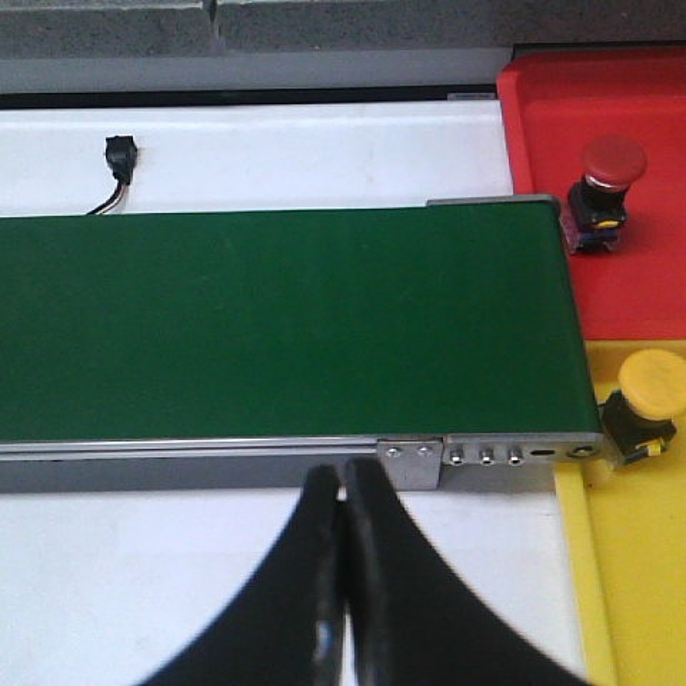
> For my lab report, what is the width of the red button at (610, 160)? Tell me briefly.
The red button at (610, 160): about 3.6cm.
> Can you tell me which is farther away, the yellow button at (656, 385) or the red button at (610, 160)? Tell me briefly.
the red button
